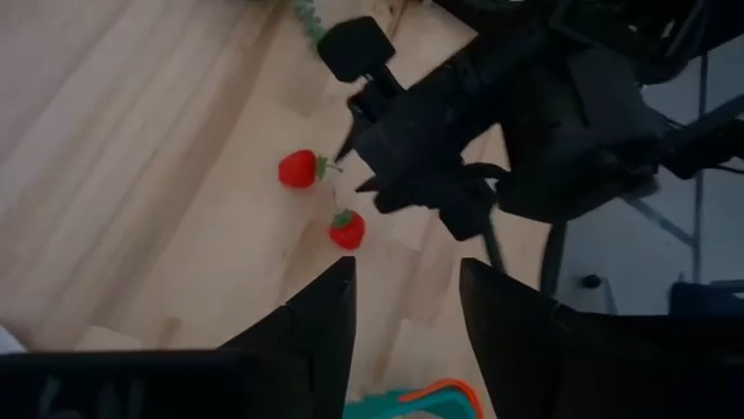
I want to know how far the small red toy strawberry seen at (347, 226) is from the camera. 15.2 inches
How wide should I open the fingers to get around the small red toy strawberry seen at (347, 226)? 1.4 inches
